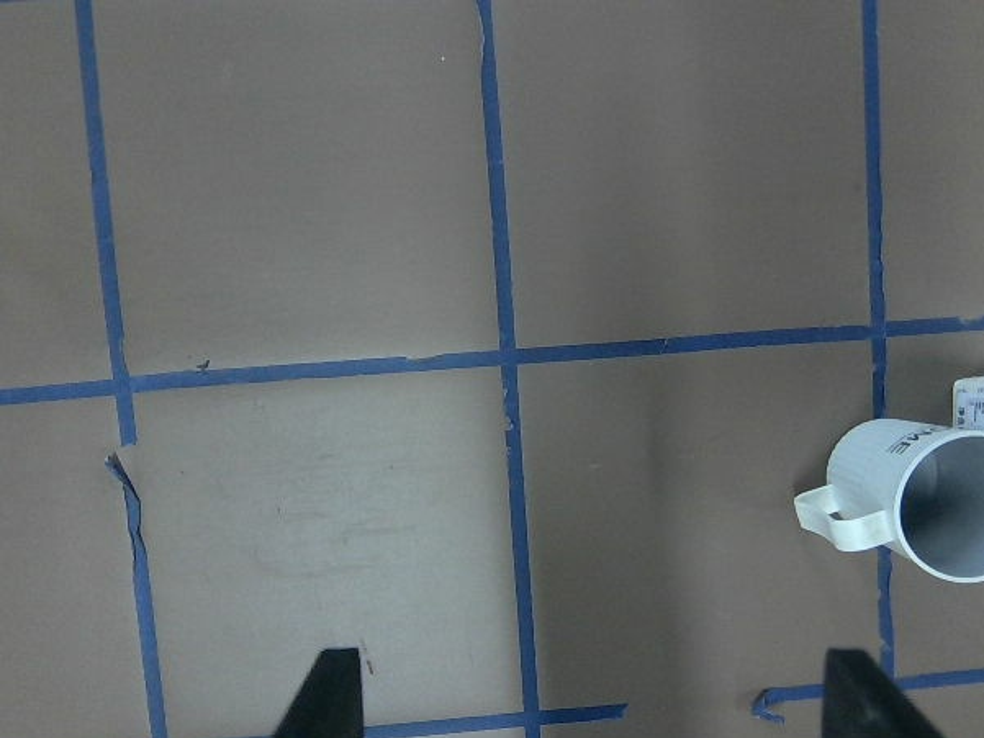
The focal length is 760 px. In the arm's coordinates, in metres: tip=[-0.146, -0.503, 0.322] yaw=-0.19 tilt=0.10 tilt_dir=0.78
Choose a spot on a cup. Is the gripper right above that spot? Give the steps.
Cup: at (952, 498)
Where the gripper would land: (523, 472)
Error right in the image ≈ 0.263 m
Error up in the image ≈ -0.020 m
Image right, in the arm's axes = (cos(yaw), sin(yaw)) = (cos(-0.19), sin(-0.19)) = (0.982, -0.189)
Image up, in the arm's axes = (-sin(yaw), cos(yaw)) = (0.189, 0.982)
Move = error right · image right + error up · image up = 0.263 · (0.982, -0.189) + (-0.020) · (0.189, 0.982) = (0.254, -0.069) m
New position = tip + move = (-0.146, -0.503) + (0.254, -0.069) = (0.108, -0.572) m
Length of the move = √(0.254² + (-0.069)²) = 0.263 m
Lined up (within 0.02 m)? 0.263 ≥ 0.02, so no
